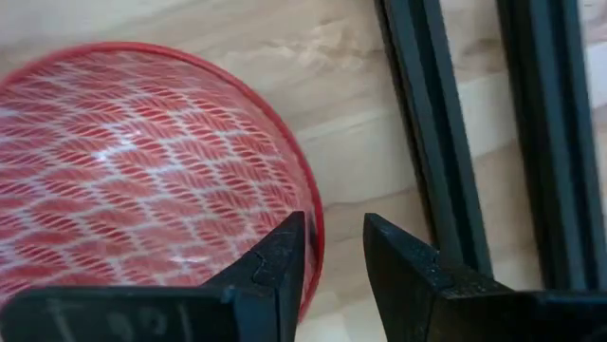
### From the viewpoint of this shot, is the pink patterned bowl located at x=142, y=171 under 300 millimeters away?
Yes.

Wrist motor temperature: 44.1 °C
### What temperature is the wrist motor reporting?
44.1 °C

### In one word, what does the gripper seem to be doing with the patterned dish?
Grasping

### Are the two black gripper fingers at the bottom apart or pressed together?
Apart

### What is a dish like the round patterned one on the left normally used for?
Holding or serving food

